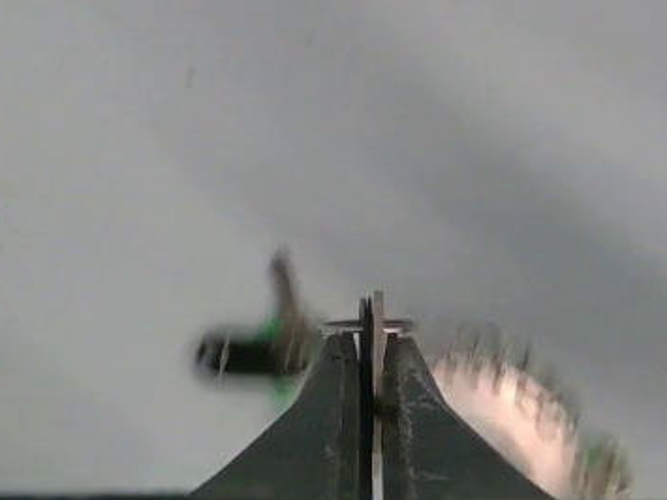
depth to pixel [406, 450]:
9.2 cm
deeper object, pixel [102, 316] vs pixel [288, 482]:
pixel [102, 316]
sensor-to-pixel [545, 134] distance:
38.5 cm
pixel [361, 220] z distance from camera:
37.1 cm
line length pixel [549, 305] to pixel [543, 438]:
6.2 cm
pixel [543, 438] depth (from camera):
36.9 cm
